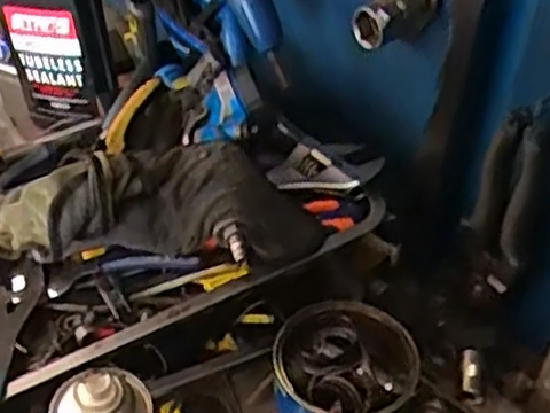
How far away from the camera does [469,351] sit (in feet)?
2.297

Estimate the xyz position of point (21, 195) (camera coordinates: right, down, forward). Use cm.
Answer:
(-20.4, -0.9, 65.5)

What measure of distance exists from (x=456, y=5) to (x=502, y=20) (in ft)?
0.106

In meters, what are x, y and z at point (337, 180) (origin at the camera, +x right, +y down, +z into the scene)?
(0.048, -0.021, 0.700)

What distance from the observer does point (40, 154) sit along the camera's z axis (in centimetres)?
77.1

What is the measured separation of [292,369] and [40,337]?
0.200 m

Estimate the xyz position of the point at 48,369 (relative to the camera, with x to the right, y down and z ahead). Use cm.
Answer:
(-15.7, 11.4, 56.5)

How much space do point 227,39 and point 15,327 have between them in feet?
1.144

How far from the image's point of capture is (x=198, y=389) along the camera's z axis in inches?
27.04

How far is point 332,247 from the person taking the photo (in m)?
0.666

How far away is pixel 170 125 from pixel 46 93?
23.8cm

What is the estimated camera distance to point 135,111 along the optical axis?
0.709m

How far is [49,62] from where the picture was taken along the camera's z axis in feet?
2.841

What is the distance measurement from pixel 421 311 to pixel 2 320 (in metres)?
0.357

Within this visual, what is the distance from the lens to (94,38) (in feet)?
2.878

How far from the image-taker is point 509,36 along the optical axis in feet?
1.970

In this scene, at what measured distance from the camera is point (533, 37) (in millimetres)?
588

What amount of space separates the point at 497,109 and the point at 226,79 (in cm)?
22.0
